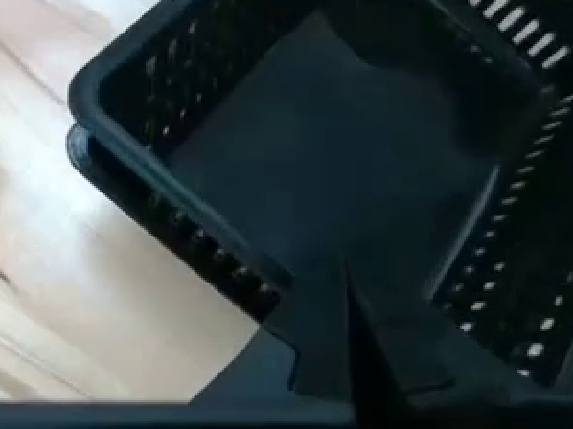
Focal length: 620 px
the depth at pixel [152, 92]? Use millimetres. approximately 150 mm
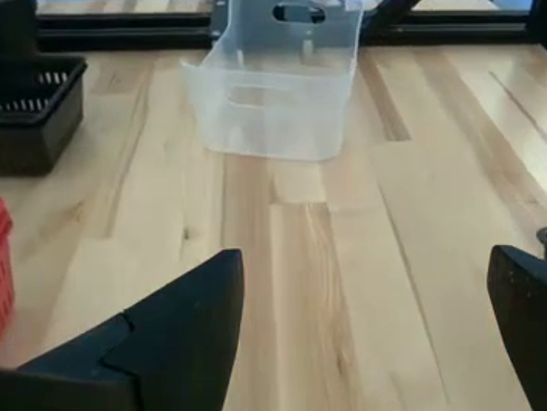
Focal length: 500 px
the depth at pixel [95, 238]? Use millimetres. approximately 361 mm
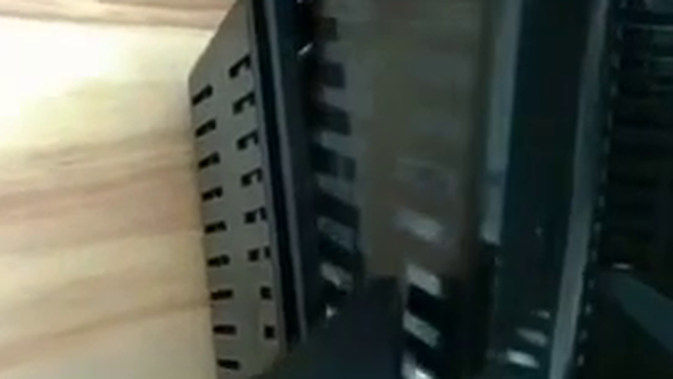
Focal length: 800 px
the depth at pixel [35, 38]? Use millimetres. approximately 164 mm
